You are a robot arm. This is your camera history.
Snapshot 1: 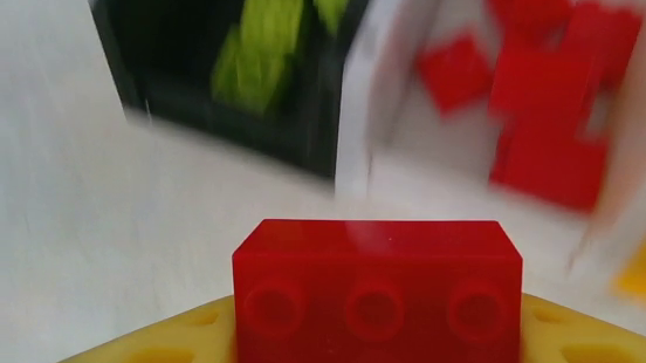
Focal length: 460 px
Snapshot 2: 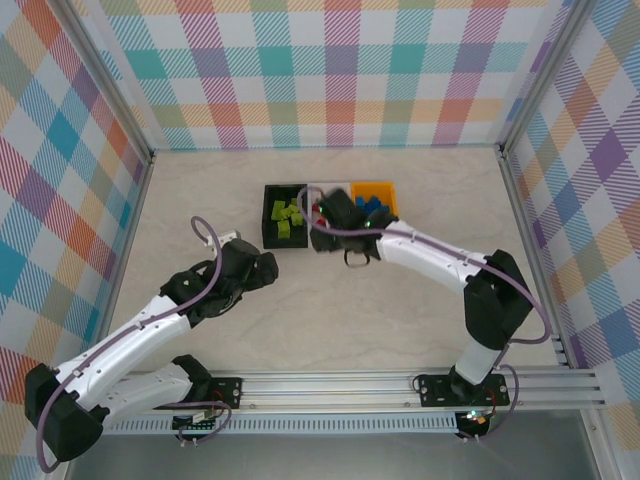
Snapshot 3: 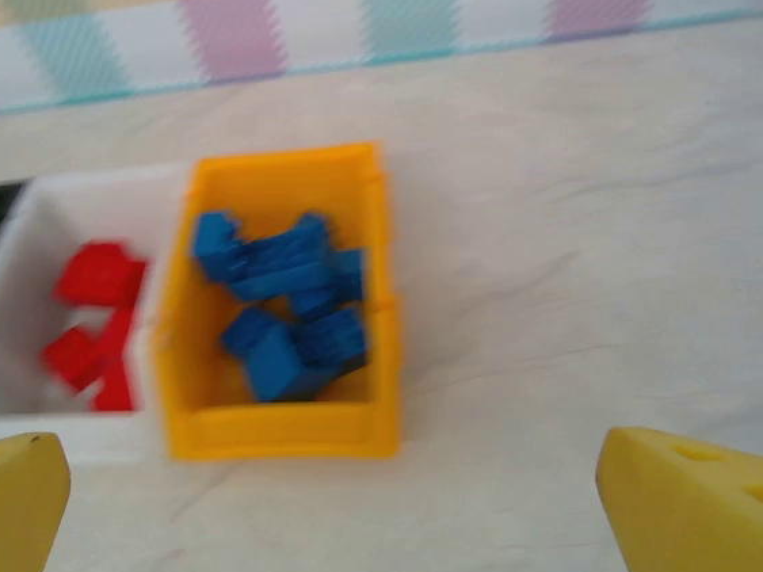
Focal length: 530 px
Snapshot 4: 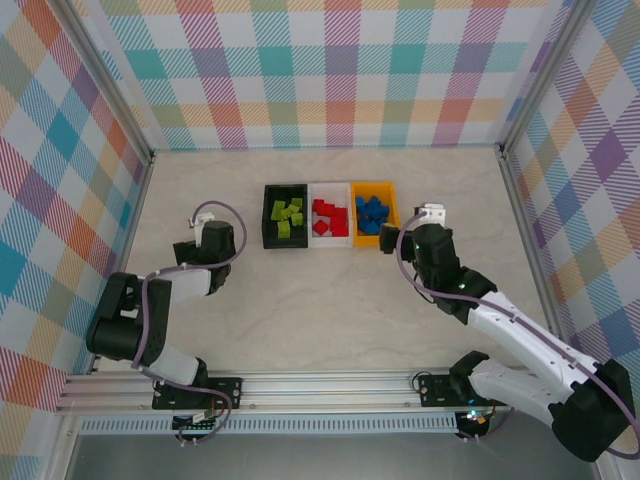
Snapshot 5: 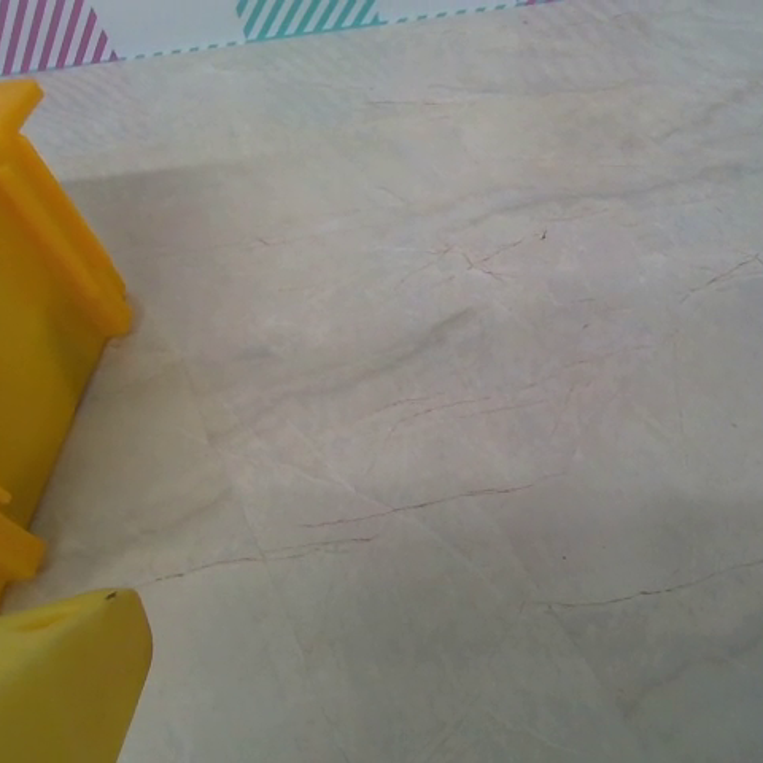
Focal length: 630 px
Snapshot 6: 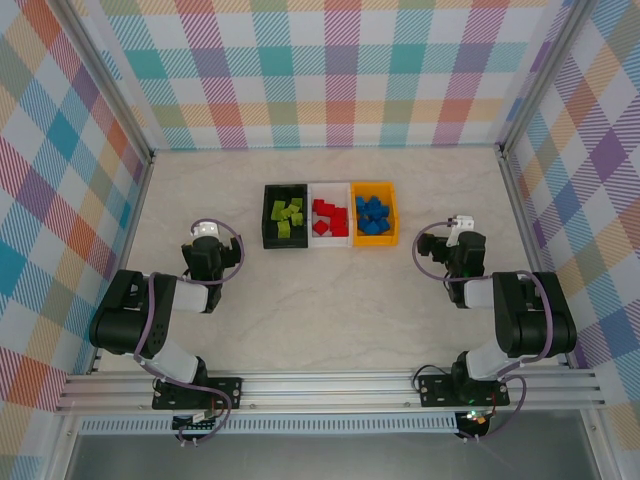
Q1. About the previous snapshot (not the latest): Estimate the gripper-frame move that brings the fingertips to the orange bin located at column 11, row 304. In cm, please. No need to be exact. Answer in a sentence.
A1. In the tool frame, the orange bin located at column 11, row 304 is offset from the fingertips by 13 centimeters to the left, 2 centimeters up and 10 centimeters forward.

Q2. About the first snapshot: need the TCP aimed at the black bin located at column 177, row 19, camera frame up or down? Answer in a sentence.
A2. Seen from the hand camera, aiming at the black bin located at column 177, row 19 calls for a shift up.

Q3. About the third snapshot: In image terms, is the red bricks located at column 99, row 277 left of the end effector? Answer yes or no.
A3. Yes

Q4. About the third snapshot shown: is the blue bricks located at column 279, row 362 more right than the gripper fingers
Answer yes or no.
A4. No

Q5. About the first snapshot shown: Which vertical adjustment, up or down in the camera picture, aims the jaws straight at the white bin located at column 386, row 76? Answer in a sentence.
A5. Seen from the hand camera, aiming at the white bin located at column 386, row 76 calls for a shift up.

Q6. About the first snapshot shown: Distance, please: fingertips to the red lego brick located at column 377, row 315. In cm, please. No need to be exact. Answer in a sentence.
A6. The Euclidean distance from the gripper fingertips to the red lego brick located at column 377, row 315 is 2 centimeters.

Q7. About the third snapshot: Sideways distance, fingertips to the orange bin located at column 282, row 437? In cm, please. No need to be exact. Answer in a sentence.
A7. The left-right offset of the orange bin located at column 282, row 437 with respect to the end effector is 2 centimeters to the left.

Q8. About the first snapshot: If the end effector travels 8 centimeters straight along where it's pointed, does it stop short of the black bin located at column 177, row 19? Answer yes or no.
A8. Yes

